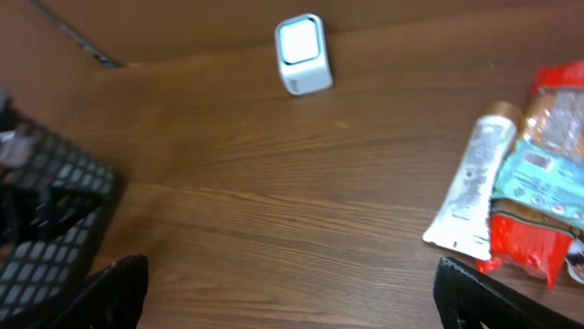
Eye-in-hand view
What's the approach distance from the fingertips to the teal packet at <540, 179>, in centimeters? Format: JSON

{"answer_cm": 22.4}

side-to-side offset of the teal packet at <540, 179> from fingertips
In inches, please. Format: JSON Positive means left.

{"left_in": -11.1}

